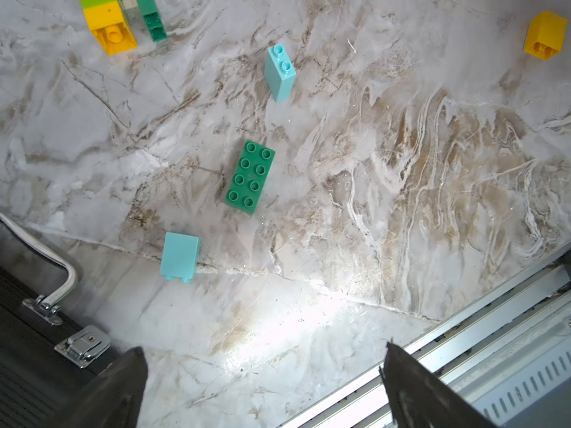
> To protect a centred gripper from the yellow brick at pixel <107, 24>, on which side should a bumper pad go, right or left?
left
> Suppose the photo is turned upside down. Does the small dark green brick at pixel <248, 180> end up nearer the bottom than the yellow brick at pixel <107, 24>?
no
> Which side of the small dark green brick at pixel <248, 180> needs a block so the yellow brick at pixel <107, 24> can't slide sideways into it, right or left, from the camera's view?
left
